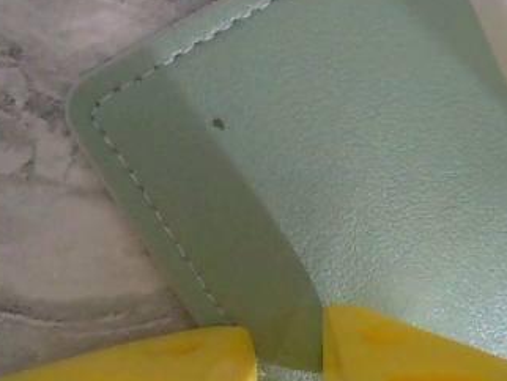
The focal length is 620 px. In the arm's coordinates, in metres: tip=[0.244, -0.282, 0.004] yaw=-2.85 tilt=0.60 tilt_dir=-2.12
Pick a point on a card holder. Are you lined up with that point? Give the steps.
Card holder: at (381, 153)
Going straight down, the gripper lands at: (271, 338)
Offset right in the image: about 0.014 m
Offset up in the image: about 0.028 m
Image right, in the arm's axes = (cos(yaw), sin(yaw)) = (cos(-2.85), sin(-2.85)) = (-0.958, -0.287)
Image up, in the arm's axes = (-sin(yaw), cos(yaw)) = (0.287, -0.958)
Move = offset right * image right + offset up * image up = 0.014 * (-0.958, -0.287) + 0.028 * (0.287, -0.958) = (-0.005, -0.031) m
New position = tip + move = (0.244, -0.282) + (-0.005, -0.031) = (0.239, -0.313) m
Distance to move = sqrt((-0.005)^2 + (-0.031)^2) = 0.031 m
Lined up (within 0.02 m)? 0.031 >= 0.02, so no
